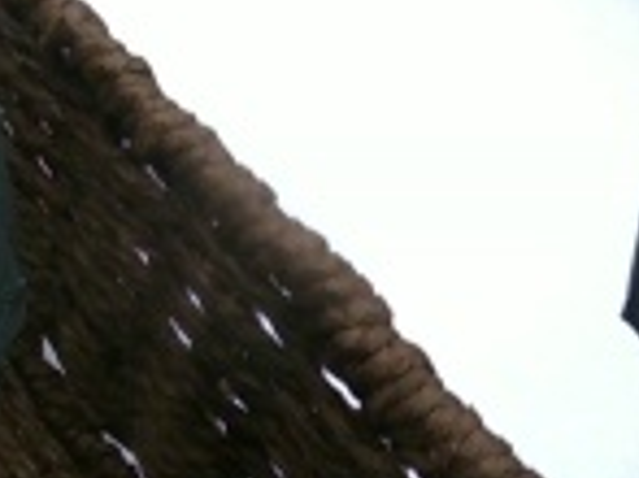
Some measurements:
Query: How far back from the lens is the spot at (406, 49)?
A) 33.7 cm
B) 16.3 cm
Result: A) 33.7 cm
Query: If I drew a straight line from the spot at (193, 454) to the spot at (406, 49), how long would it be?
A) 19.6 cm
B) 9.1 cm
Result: A) 19.6 cm
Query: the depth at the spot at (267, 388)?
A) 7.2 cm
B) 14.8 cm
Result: B) 14.8 cm
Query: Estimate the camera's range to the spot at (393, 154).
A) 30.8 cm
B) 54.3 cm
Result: A) 30.8 cm
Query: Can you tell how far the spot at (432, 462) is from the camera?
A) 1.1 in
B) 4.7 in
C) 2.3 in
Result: B) 4.7 in
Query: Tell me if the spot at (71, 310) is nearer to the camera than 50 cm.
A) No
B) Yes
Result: B) Yes
